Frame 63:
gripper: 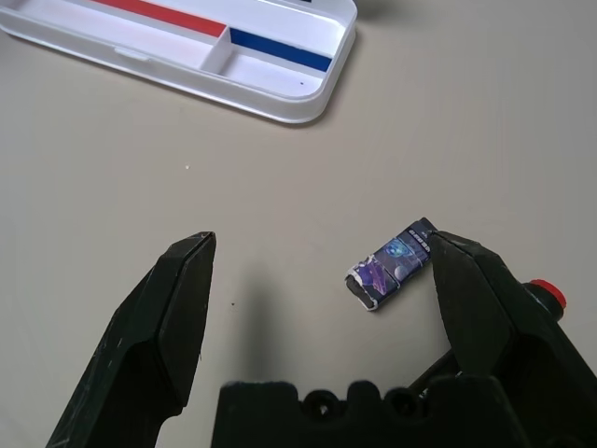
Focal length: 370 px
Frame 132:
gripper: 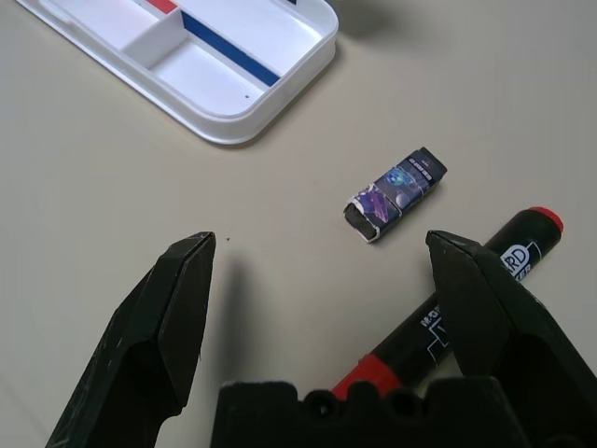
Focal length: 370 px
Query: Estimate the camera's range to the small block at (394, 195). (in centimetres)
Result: Its depth is about 14.2 centimeters.
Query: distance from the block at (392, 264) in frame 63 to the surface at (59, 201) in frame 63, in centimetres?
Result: Around 14.9 centimeters, point to point.
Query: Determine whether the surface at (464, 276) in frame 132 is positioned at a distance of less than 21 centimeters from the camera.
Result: yep
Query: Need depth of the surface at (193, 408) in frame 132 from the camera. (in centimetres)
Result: Around 12.2 centimeters.
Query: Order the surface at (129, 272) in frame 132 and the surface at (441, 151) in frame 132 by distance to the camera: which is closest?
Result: The surface at (129, 272) in frame 132 is in front.
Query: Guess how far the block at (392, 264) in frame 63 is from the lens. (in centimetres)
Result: About 14.7 centimeters from the camera.
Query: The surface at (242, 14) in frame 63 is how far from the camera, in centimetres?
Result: It's roughly 21.2 centimeters from the lens.
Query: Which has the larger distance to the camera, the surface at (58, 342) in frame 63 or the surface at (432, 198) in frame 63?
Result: It's the surface at (432, 198) in frame 63.
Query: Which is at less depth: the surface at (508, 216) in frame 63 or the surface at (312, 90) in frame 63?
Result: Pretty sure it's the surface at (508, 216) in frame 63.
